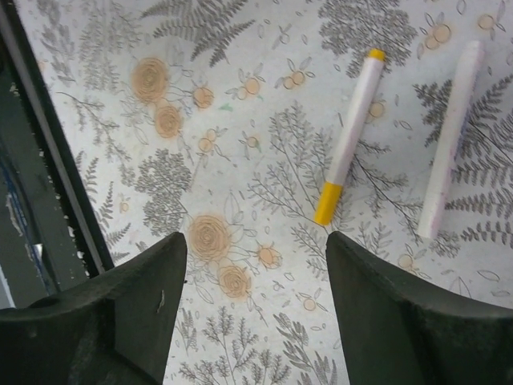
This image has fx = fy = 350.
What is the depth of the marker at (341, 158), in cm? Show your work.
Physical size ~ 12.2 cm
Edges: (319, 224), (378, 50)
Size in pixels = sqrt((378 - 319)**2 + (224 - 50)**2) = 184 px
Distance = focal length * physical size / size in pixels = 350 * 12.2 / 184 = 23.2 cm
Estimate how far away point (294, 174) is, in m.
0.261
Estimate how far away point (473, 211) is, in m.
0.220
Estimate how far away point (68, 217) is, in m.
0.351
